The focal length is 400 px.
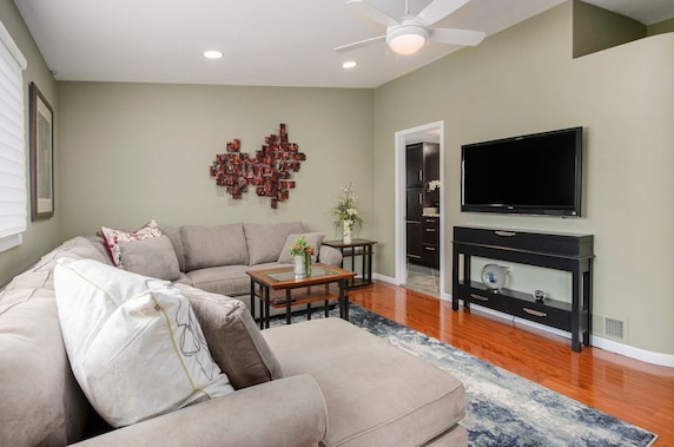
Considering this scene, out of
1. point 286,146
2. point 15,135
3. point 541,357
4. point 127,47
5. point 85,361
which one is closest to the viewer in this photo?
point 85,361

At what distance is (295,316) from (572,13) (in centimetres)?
356

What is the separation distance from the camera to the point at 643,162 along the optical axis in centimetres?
287

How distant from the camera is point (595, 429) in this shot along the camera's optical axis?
2.03 metres

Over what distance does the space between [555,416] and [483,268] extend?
1959 mm

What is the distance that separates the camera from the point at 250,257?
4652mm

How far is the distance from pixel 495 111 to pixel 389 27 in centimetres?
169

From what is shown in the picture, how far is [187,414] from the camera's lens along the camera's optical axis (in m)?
0.98

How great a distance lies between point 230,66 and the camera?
430cm

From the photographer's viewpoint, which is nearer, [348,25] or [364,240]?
[348,25]

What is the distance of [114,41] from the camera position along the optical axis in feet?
11.5

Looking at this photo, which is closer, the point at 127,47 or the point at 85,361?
the point at 85,361

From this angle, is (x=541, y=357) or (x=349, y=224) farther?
(x=349, y=224)

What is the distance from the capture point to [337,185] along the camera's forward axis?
5568 millimetres

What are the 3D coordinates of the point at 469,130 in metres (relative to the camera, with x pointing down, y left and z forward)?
(-0.96, -1.37, 4.19)

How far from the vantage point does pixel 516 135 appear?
3714 mm

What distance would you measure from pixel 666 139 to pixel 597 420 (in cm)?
195

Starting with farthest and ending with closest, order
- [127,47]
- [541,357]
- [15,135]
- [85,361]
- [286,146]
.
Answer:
[286,146]
[127,47]
[541,357]
[15,135]
[85,361]

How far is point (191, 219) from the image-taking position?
4877 millimetres

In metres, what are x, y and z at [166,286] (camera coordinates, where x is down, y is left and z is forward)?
(0.20, 0.55, 1.30)

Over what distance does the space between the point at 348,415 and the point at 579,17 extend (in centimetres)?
354

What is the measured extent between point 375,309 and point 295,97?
2.92 metres

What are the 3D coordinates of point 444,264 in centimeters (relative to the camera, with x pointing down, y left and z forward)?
(47, -122, 453)
